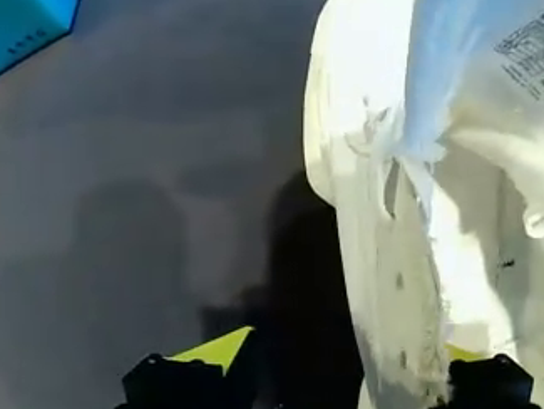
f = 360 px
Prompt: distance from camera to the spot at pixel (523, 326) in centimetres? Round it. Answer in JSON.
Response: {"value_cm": 12}

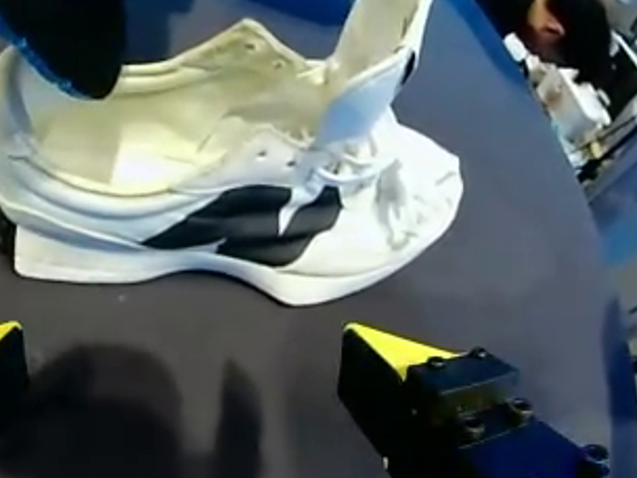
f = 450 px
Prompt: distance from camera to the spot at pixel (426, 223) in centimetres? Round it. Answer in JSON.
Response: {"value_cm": 26}

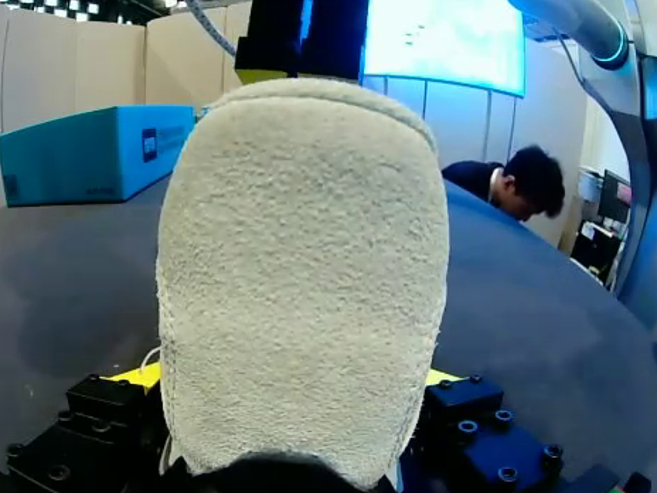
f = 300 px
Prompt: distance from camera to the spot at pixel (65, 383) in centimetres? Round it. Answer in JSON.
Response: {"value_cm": 10}

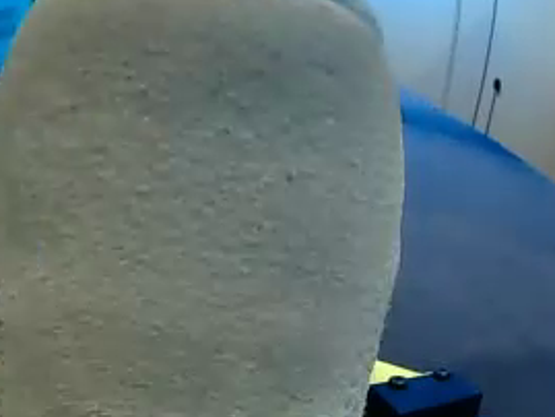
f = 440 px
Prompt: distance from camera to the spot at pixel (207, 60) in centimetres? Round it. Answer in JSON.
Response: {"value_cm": 5}

